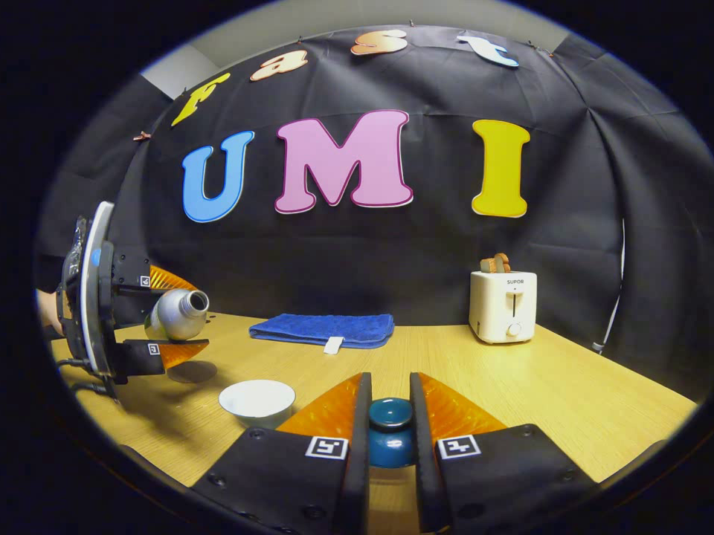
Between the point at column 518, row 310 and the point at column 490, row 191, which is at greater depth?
point at column 490, row 191
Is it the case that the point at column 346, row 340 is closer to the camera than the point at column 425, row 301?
yes
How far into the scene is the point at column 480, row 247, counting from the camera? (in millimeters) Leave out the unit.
562
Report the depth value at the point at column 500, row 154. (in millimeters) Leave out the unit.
471
